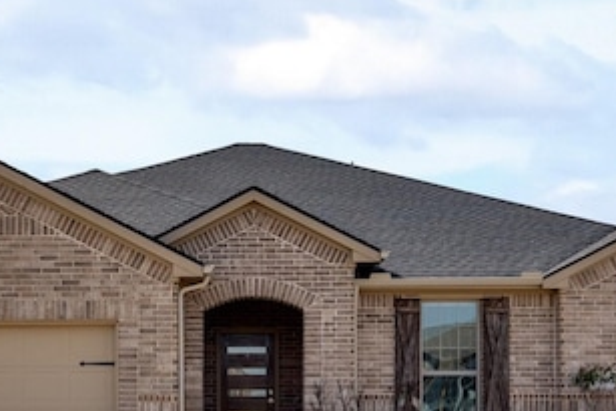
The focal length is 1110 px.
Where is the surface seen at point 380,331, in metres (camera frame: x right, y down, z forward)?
(1.04, 1.82, 16.01)

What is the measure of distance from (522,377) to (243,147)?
28.2ft

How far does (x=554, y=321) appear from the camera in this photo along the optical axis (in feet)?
53.5

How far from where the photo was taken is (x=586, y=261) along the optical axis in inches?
632

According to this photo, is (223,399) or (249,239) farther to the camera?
(223,399)

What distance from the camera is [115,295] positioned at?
14017 millimetres

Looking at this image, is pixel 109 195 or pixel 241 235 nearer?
pixel 241 235

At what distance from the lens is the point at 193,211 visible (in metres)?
17.3

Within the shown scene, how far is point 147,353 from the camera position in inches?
550

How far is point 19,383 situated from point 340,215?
6740 mm

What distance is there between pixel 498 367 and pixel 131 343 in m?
5.46

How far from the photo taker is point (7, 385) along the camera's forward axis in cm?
1406

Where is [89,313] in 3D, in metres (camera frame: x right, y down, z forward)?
(-2.78, 1.37, 13.93)

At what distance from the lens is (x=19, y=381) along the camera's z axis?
14.1 metres

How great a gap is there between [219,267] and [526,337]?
4618mm

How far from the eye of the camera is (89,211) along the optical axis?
1388 centimetres

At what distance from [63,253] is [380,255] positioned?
4.26m

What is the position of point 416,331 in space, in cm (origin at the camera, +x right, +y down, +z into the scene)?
(156, 183, 1606)

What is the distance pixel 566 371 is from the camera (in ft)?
52.8

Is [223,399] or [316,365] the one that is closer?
[316,365]

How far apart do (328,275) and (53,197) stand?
12.9 feet
